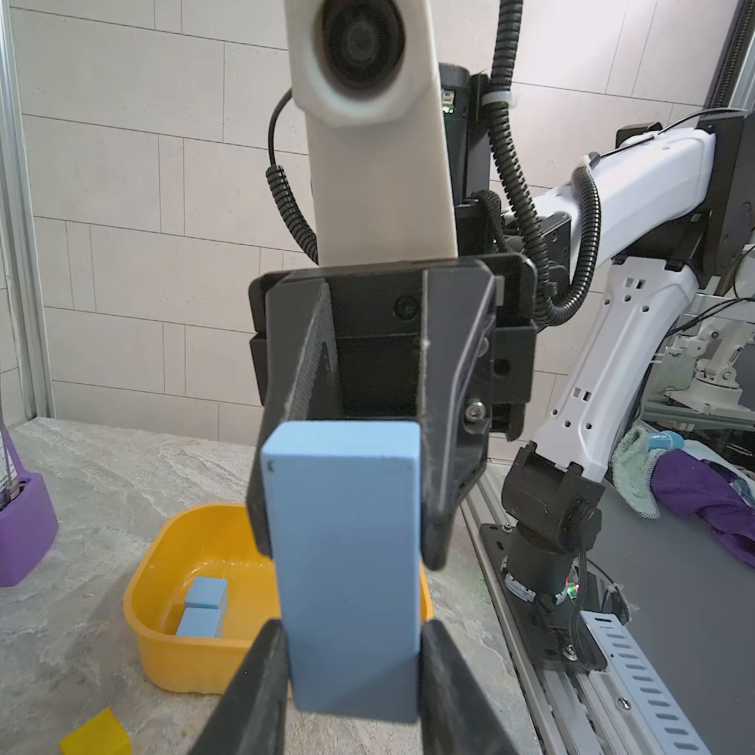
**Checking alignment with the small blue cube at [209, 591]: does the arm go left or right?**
Left.

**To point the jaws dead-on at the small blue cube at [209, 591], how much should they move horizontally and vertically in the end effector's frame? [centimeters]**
Left by 12.7 centimetres, down by 21.6 centimetres.

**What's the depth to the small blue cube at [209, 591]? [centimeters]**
36.1 centimetres.

